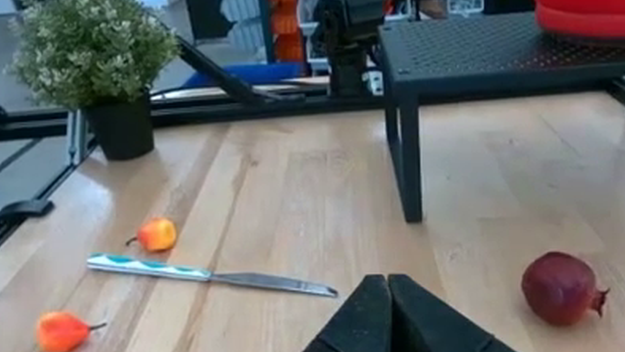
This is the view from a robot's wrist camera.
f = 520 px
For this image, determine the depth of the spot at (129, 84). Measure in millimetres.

593 millimetres

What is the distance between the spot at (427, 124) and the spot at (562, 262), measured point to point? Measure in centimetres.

37.1 centimetres

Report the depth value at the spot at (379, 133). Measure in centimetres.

67.0 centimetres

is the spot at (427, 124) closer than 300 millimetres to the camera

Nope

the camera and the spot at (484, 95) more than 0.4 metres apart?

Yep

